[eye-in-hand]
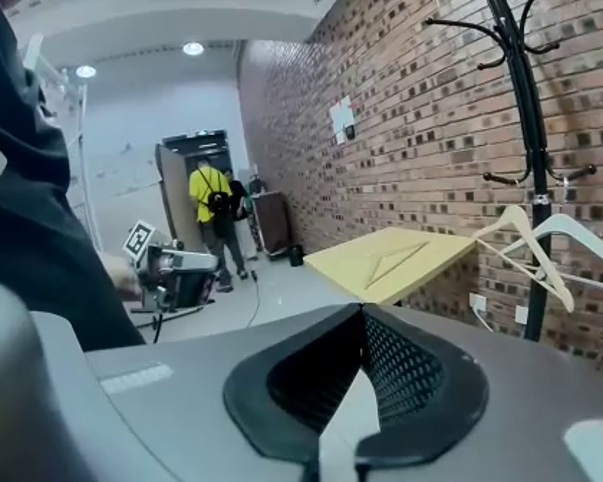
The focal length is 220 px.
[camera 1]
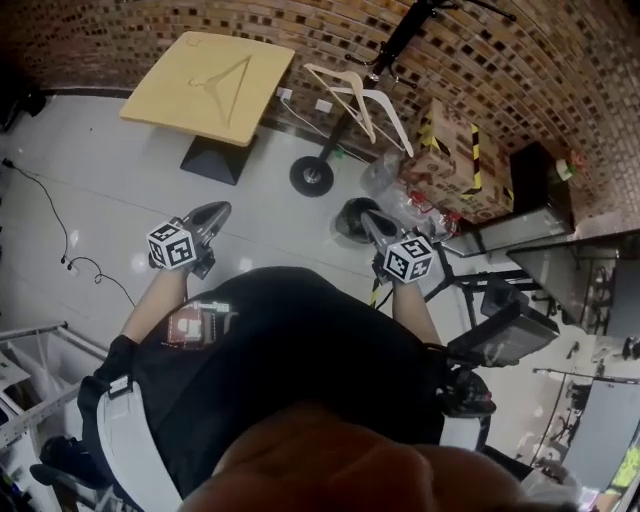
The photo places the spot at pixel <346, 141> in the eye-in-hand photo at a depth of 148 cm.
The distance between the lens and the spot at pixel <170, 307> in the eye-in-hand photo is 39 cm.
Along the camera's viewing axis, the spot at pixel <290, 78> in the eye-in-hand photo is 213 cm out.
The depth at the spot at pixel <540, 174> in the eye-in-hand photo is 29 cm.
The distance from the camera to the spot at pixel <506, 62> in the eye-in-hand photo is 36 cm.
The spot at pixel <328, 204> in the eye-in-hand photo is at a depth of 210 cm.
